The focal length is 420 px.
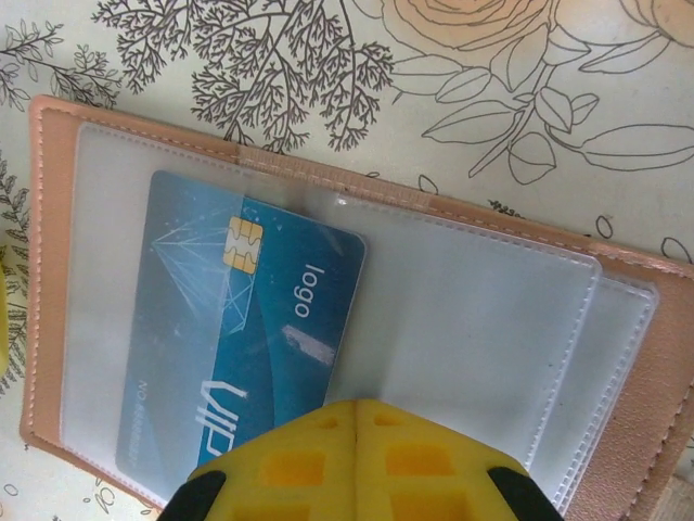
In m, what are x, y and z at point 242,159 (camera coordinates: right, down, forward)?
(-0.025, -0.024, 0.100)

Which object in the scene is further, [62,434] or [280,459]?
[62,434]

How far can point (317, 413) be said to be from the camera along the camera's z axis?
8.3cm

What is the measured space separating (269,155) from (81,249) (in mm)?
65

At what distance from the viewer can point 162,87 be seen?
4.10 inches

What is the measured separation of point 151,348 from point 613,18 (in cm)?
12.9

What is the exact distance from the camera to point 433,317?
9.1 cm

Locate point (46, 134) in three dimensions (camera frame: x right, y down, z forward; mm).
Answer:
(-84, -35, 116)

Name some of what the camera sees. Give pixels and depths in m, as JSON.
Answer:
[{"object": "card holder", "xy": [511, 326], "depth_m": 0.087}]

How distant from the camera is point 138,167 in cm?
10.8

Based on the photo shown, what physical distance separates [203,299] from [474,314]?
6.6cm

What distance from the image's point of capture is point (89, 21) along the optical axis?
0.107 m

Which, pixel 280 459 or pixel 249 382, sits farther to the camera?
pixel 249 382

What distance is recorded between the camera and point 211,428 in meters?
0.113

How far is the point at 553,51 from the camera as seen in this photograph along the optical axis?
0.078 metres

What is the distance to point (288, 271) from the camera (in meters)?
0.098

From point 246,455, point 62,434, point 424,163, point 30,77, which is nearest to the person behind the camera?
point 246,455
